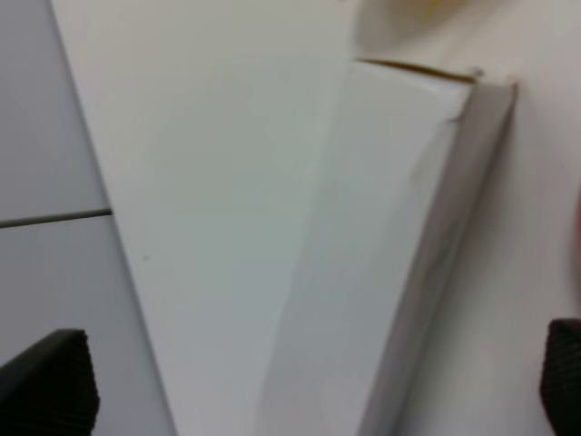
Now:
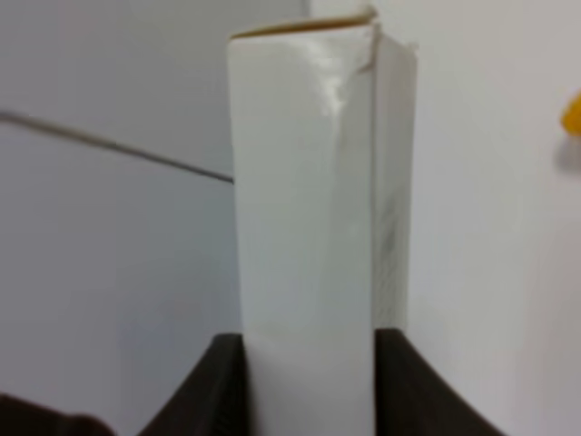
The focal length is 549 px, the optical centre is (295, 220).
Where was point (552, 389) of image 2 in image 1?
[464, 350]
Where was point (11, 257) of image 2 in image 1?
out of view
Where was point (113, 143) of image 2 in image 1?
out of view
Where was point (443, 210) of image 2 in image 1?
[269, 156]
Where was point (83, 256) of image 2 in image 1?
out of view
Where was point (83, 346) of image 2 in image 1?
out of view
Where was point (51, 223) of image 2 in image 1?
out of view
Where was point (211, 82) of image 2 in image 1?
out of view
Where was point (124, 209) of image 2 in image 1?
out of view
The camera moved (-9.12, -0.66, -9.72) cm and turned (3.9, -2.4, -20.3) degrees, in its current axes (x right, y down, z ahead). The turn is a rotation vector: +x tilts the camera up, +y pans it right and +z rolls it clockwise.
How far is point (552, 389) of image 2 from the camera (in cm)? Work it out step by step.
In image 1: (464, 350)
Lens distortion: small
Without the rotation = (464, 350) rotated by (-3.9, 2.4, 20.3) degrees = (429, 448)
Parallax in x = 429 - 552 = -123 px
Pixels from centre = 429 - 295 = 134 px
Depth = (focal length * move right - pixels from centre * move ahead) / parallax = (549 * (-9.12) - 134 * (-9.72)) / (-123) = (-5006.88 - (-1302.48)) / (-123) = -3704.4 / (-123) = 30.1 cm
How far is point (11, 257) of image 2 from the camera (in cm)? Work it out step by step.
In image 1: out of view, so can't triangulate
Depth by eye: about 26.9 cm
